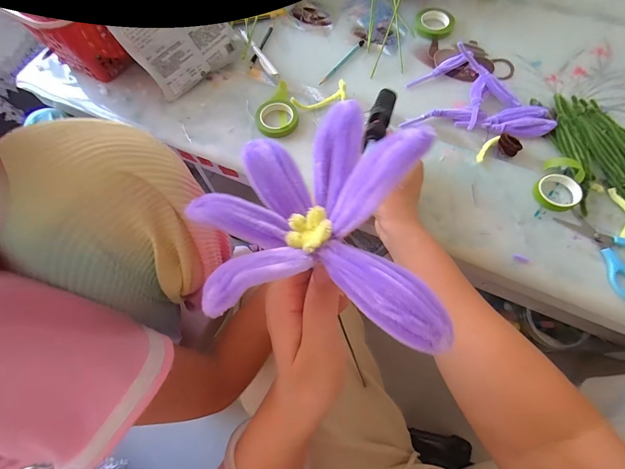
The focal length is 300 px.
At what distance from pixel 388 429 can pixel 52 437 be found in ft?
1.175

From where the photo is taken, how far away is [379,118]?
1.047ft

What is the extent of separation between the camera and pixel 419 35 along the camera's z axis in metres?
0.536

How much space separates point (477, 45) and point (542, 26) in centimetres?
12.6

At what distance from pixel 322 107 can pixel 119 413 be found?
1.448ft

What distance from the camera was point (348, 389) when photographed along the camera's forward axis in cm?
35.9

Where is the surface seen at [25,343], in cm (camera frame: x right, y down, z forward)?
(-15.0, 5.7, 15.8)

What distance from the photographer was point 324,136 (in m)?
0.168

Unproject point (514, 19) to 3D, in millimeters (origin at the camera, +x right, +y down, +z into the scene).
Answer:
(362, -385, 543)

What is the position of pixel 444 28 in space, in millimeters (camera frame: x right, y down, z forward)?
(232, -362, 533)

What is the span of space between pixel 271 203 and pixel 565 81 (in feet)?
1.882

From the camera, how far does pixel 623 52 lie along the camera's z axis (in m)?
0.503

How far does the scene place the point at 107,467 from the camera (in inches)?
18.89

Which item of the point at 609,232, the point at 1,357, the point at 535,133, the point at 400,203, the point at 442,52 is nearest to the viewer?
the point at 1,357

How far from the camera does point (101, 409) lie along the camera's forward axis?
180mm

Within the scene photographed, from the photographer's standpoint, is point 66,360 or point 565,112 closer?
point 66,360

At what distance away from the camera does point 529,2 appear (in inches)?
22.17

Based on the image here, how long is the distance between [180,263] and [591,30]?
0.749 metres

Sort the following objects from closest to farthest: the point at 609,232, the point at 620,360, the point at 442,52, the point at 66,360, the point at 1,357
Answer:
1. the point at 1,357
2. the point at 66,360
3. the point at 609,232
4. the point at 442,52
5. the point at 620,360

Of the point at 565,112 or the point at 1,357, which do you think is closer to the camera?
the point at 1,357

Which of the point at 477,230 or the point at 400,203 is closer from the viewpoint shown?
the point at 400,203

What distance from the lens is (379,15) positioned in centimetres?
56.6

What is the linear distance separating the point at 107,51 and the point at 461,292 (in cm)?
60.5
